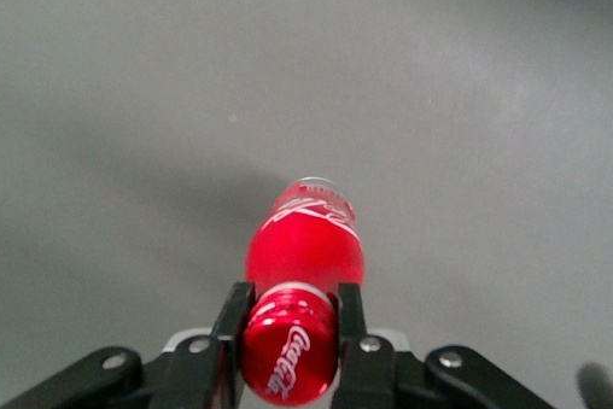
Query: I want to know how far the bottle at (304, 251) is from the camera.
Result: 14.4 centimeters.
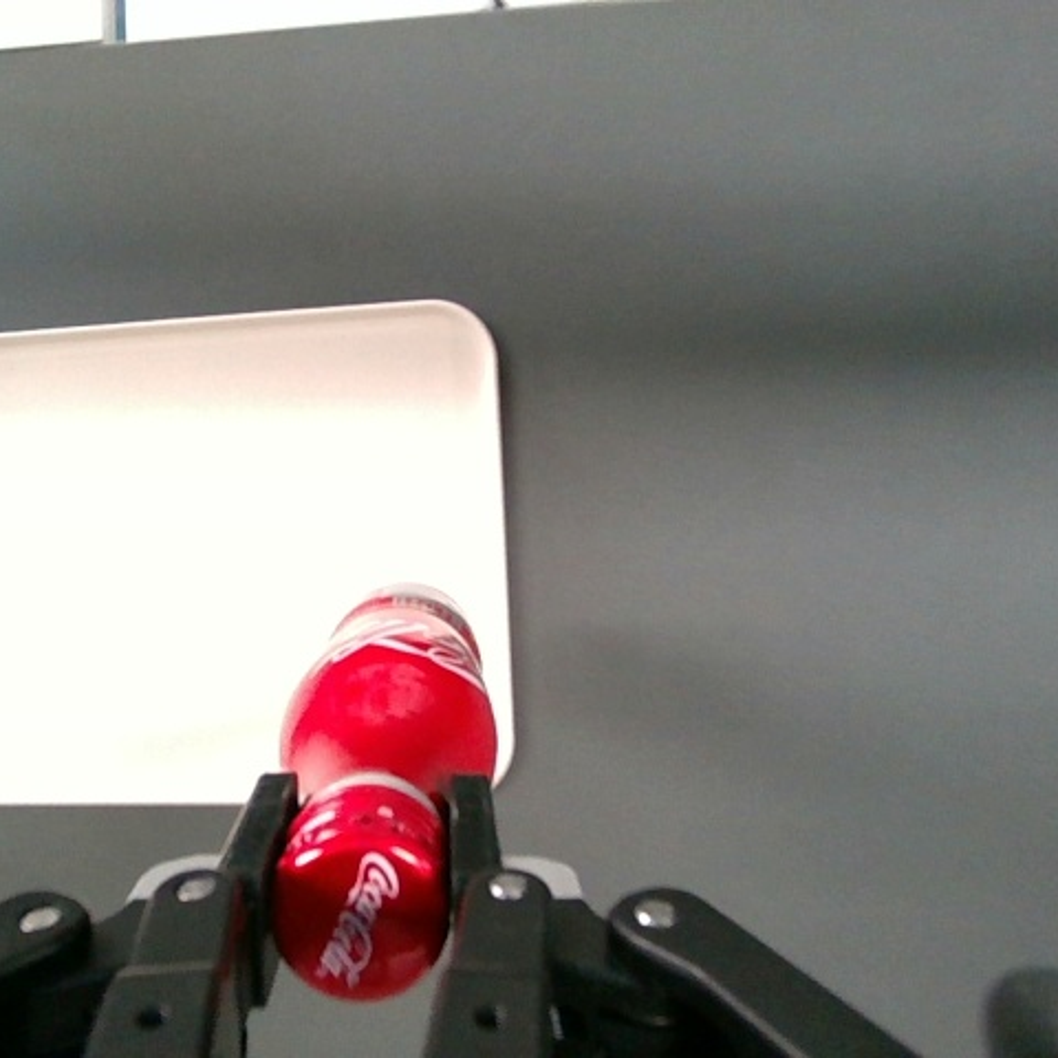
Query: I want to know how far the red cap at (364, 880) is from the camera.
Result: 11.2 centimeters.
